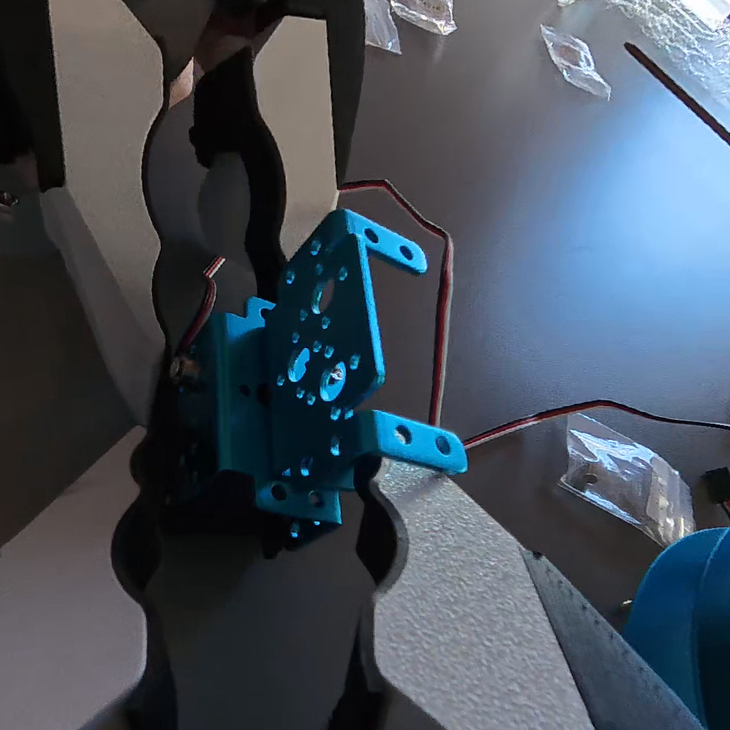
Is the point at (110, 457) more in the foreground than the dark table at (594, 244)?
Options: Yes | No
Yes

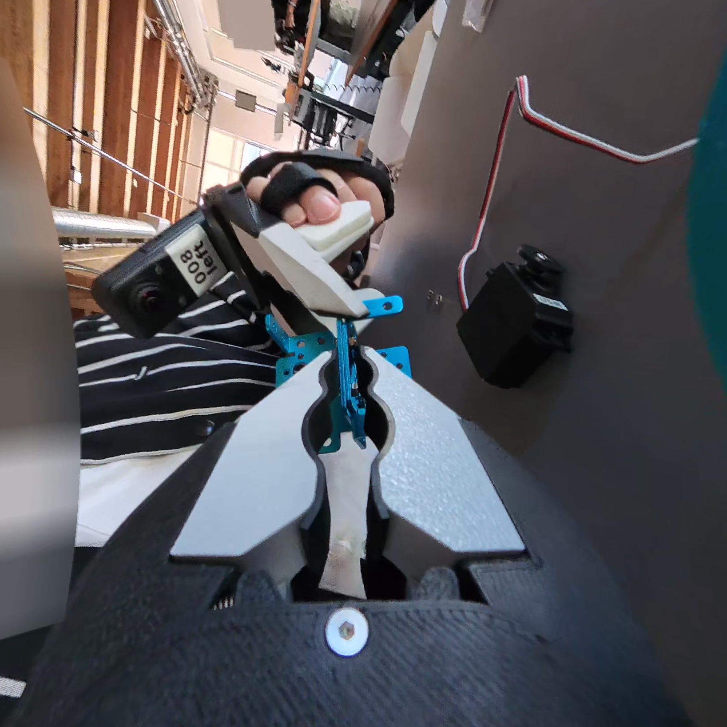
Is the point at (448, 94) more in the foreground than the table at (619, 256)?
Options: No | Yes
No

